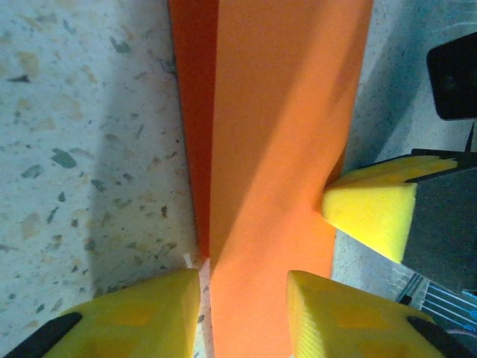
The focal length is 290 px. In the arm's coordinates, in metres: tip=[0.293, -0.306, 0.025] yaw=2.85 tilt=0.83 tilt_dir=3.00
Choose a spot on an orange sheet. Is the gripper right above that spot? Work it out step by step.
Orange sheet: at (291, 54)
Where the gripper would land: (216, 268)
Offset right in the picture ≈ 0.033 m
Offset up in the picture ≈ 0.070 m
Picture right, in the arm's axes = (cos(yaw), sin(yaw)) = (cos(2.85), sin(2.85)) = (-0.958, 0.287)
Picture up, in the arm's axes = (-sin(yaw), cos(yaw)) = (-0.287, -0.958)
Move = offset right × picture right + offset up × picture up = 0.033 × (-0.958, 0.287) + 0.070 × (-0.287, -0.958) = (-0.052, -0.058) m
Target = tip + move = (0.293, -0.306) + (-0.052, -0.058) = (0.241, -0.364) m
Distance to move = √((-0.052)² + (-0.058)²) = 0.078 m
Lined up (within 0.02 m)? 0.078 ≥ 0.02, so no
